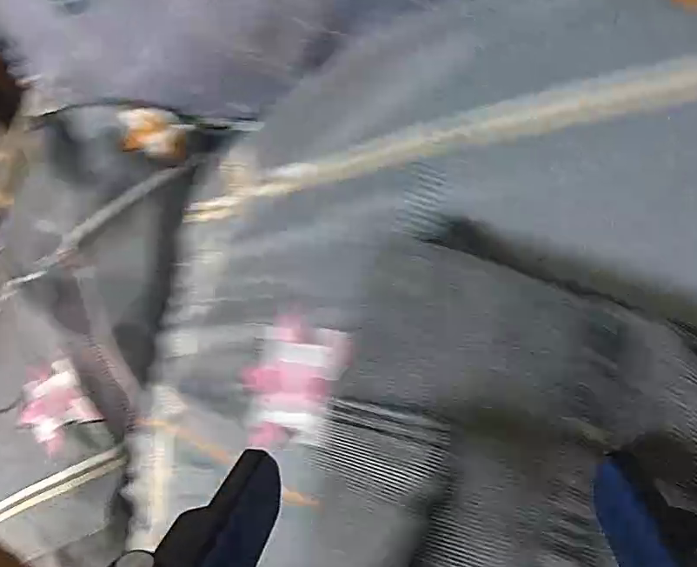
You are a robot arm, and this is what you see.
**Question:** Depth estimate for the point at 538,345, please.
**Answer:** 163 millimeters

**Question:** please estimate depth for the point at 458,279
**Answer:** 191 millimeters

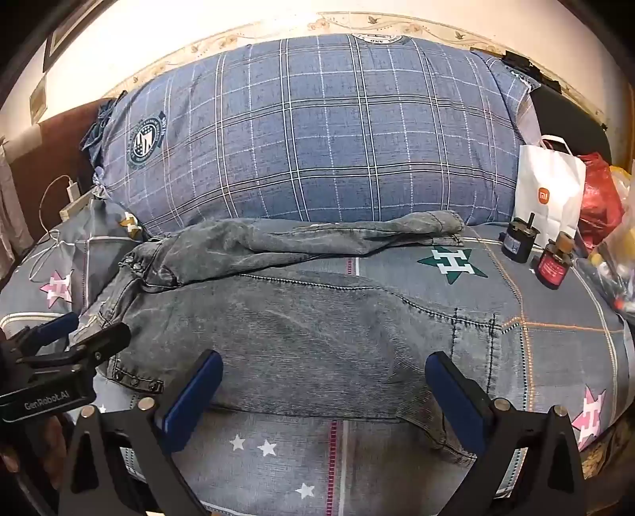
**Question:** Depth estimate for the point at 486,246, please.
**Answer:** 358 millimeters

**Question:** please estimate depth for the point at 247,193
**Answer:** 549 millimeters

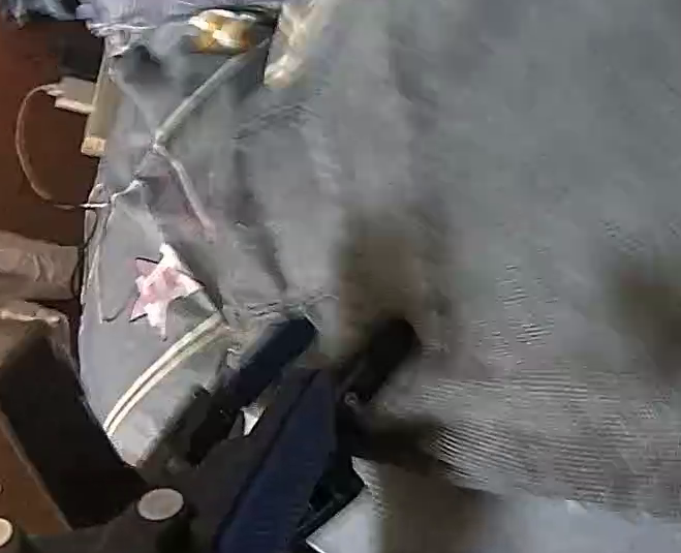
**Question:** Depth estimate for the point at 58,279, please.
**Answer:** 809 millimeters

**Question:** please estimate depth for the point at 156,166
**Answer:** 600 millimeters

